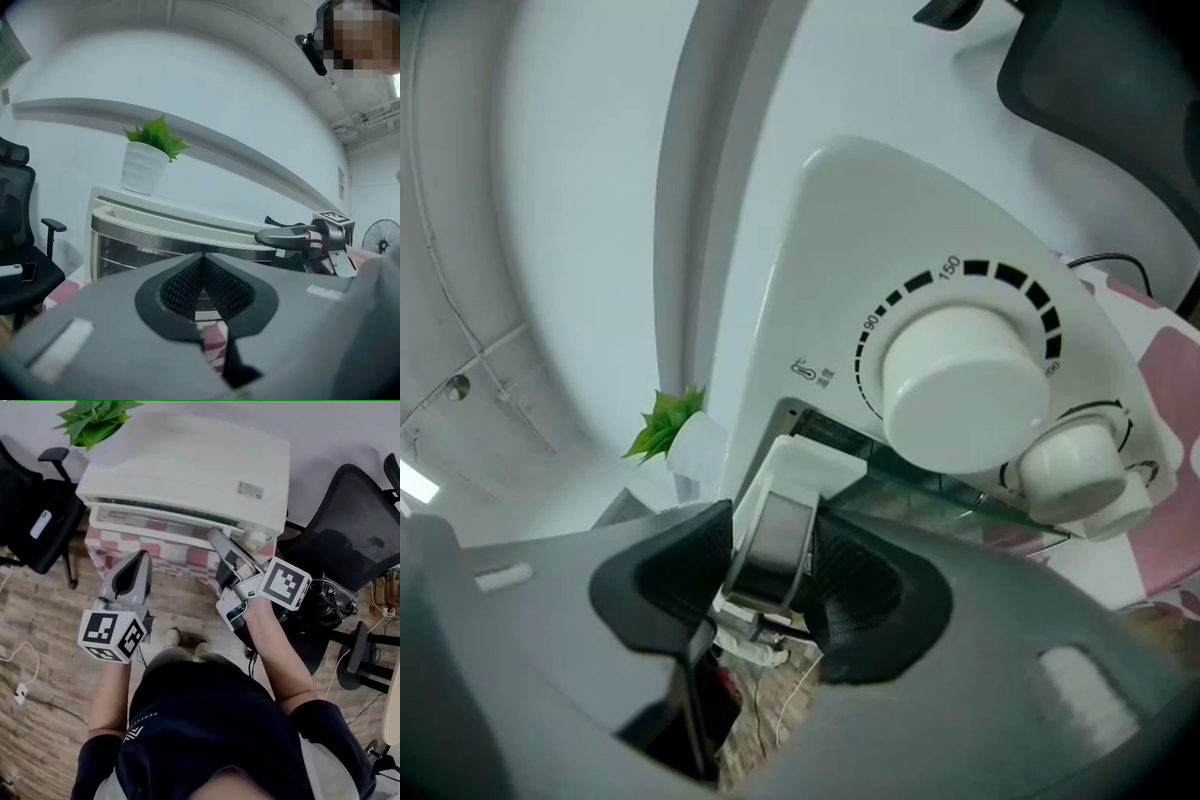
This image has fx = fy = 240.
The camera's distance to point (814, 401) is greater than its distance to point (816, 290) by 3 centimetres.
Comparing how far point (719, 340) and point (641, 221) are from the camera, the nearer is point (641, 221).
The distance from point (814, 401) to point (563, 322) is 147 centimetres.
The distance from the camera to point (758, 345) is 7 centimetres.
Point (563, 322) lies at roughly 82 centimetres from the camera.
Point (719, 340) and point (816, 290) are 85 centimetres apart.
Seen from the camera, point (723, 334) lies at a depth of 79 centimetres.
